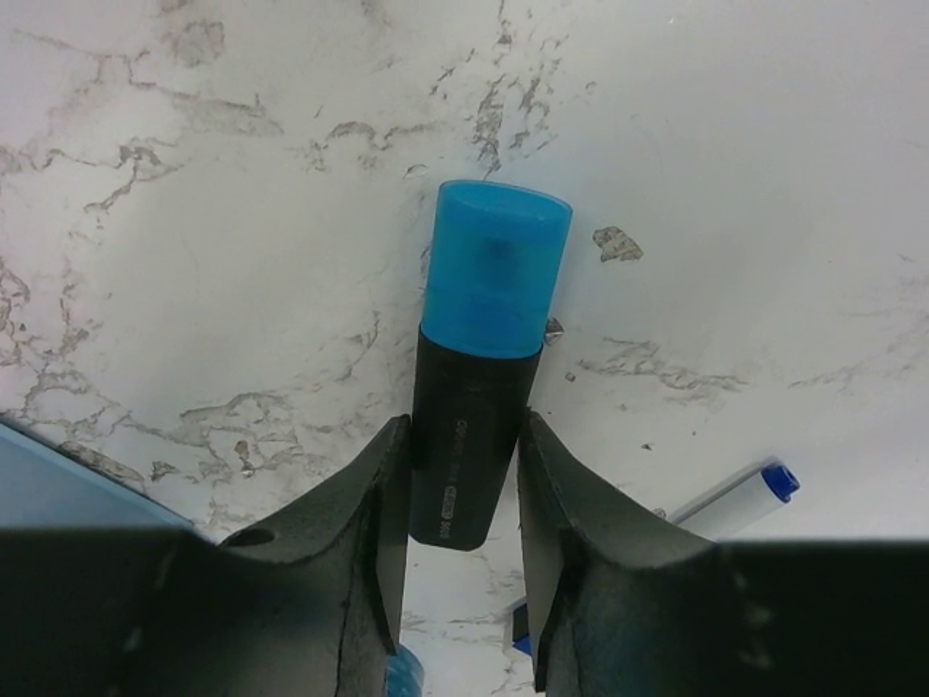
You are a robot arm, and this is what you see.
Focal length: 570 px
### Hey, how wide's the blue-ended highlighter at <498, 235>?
26 millimeters

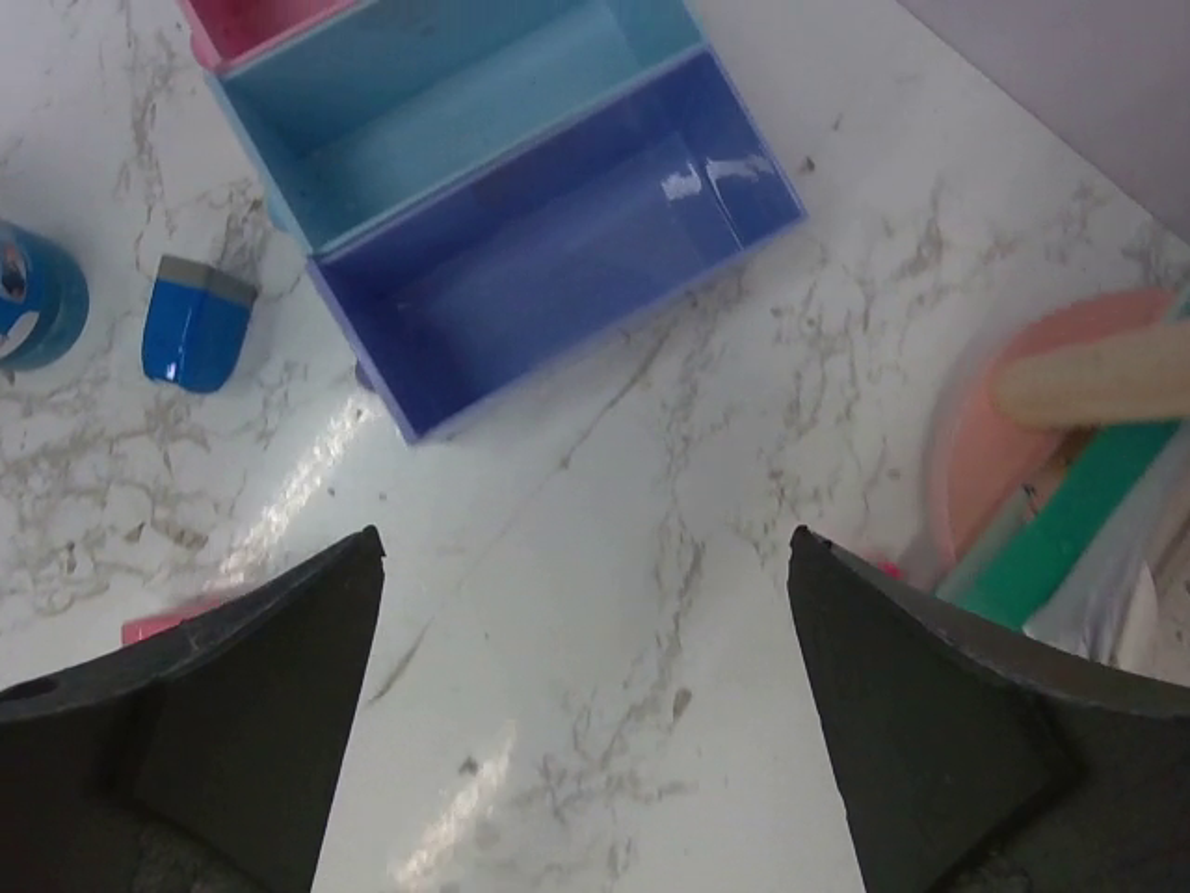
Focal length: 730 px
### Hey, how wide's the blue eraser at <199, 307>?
39 millimeters

